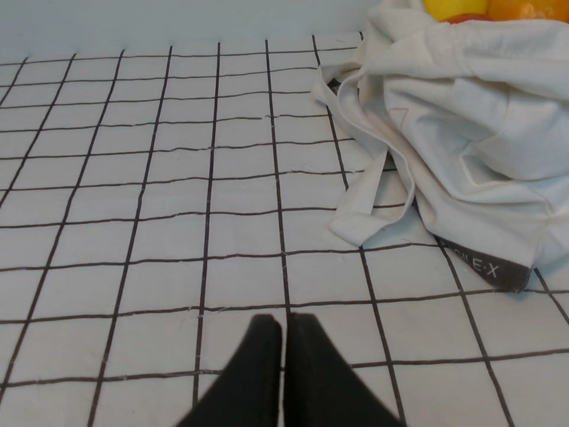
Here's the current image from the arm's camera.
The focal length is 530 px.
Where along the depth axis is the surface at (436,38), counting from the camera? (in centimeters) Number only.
29.4

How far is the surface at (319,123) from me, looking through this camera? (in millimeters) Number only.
419

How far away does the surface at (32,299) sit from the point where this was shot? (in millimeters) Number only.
291

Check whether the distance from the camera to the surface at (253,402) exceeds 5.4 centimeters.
yep

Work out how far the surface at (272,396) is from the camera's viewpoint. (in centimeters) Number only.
8.3

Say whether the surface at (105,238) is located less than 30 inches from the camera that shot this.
yep

